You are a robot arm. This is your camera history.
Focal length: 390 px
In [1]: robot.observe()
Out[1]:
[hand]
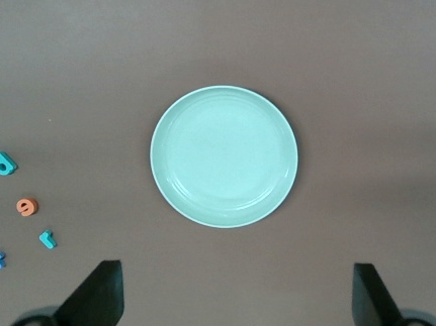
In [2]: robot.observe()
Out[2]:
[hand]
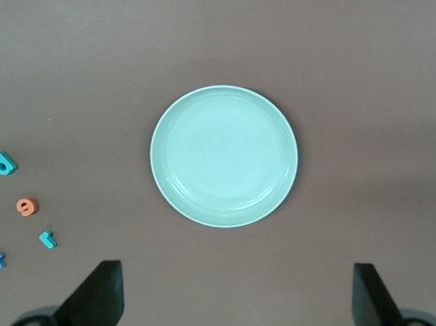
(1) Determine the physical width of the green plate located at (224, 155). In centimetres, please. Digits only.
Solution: 20.1
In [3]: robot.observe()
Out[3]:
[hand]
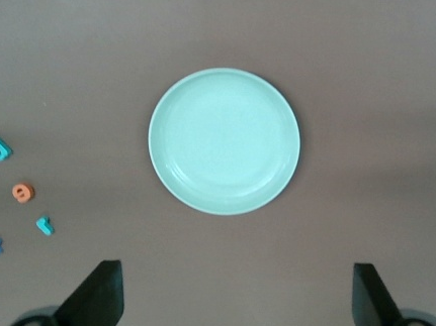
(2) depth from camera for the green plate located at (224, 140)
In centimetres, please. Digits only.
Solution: 53.2
